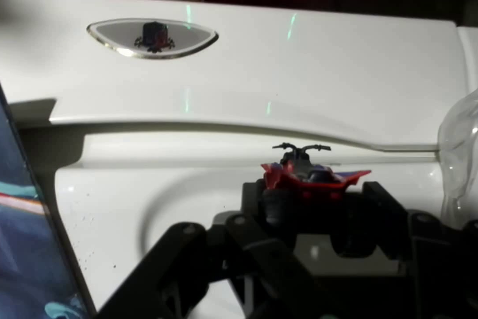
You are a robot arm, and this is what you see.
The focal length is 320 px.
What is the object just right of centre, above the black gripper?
A toy quad bike.
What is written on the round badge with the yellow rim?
The badge is oval with a silver rim.
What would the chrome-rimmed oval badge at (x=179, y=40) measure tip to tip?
9.0 centimeters
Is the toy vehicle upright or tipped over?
It is upright, with its handlebars at the top.
